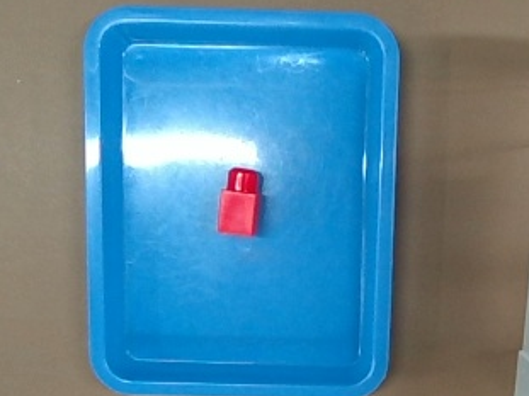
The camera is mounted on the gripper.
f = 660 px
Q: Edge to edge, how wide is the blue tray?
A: Approx. 264 millimeters.
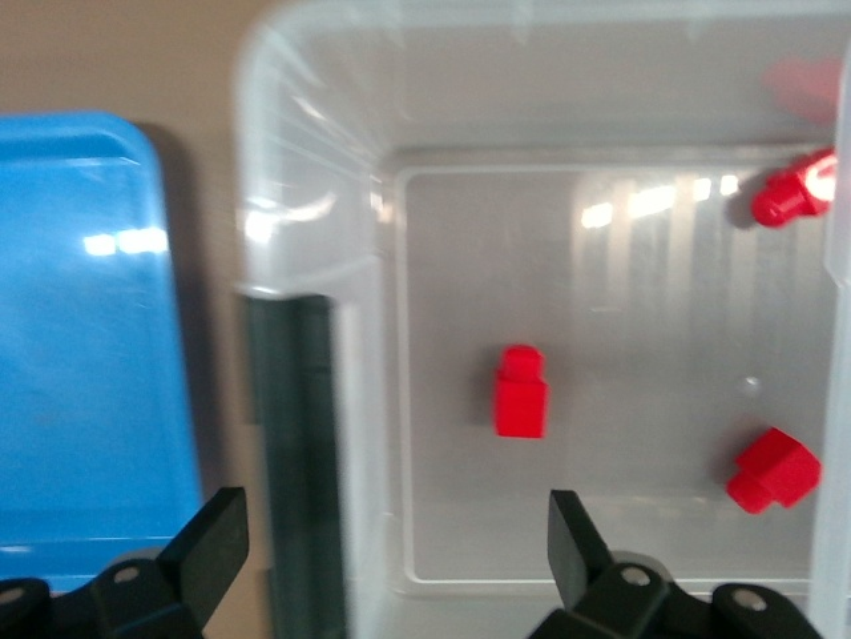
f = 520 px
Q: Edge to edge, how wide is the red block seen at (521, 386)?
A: Approx. 33 millimeters.
